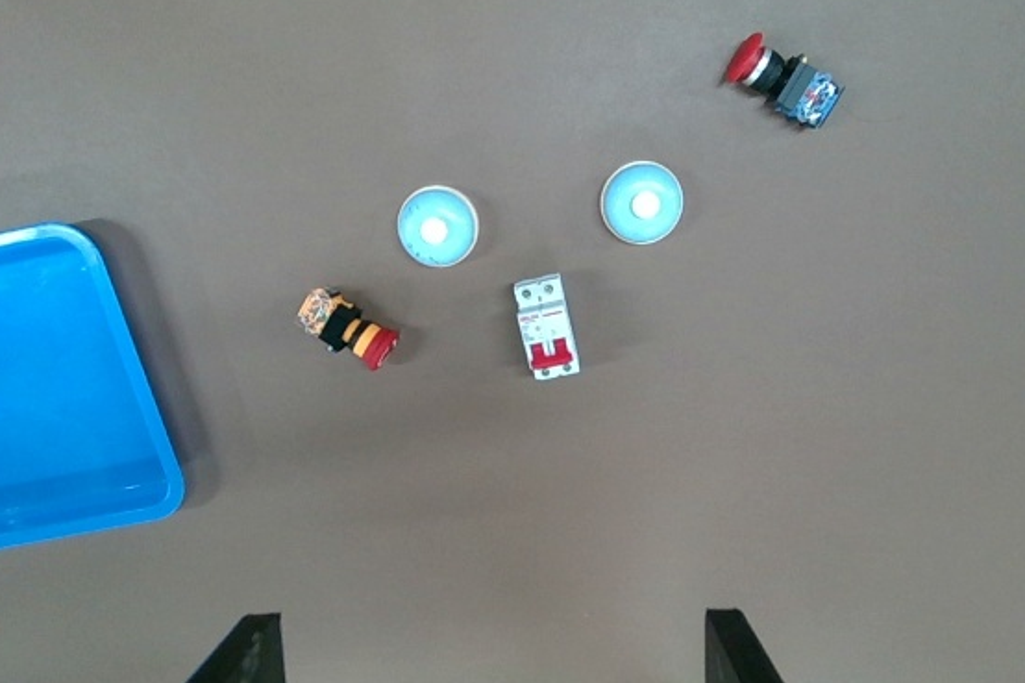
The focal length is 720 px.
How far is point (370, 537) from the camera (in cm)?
66.0
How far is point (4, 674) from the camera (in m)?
0.720
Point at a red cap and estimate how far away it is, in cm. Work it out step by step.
Location: (748, 54)
Edges: (732, 81), (760, 33)
Size in pixels = √((760 - 732)² + (81 - 33)²) = 56 px
Real size ≈ 3.8 cm
Distance from the camera = focal length × real size / size in pixels = 720 × 3.8 / 56 = 48.9 cm
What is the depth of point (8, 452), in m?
0.646
